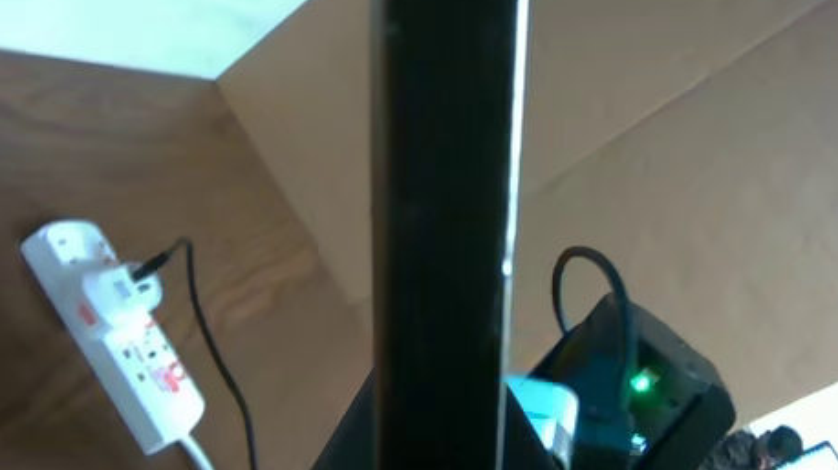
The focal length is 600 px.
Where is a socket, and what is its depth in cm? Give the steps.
Location: (125, 341)
Endpoints: (62, 221), (189, 431)
Size in the image = √((189 - 62)² + (431 - 221)²) = 245 px
Physical size ≈ 20.3 cm
Depth = focal length × physical size / size in the image = 600 × 20.3 / 245 = 49.7 cm
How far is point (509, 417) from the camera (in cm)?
7.3
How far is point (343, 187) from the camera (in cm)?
86.9
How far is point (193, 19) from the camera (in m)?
0.73
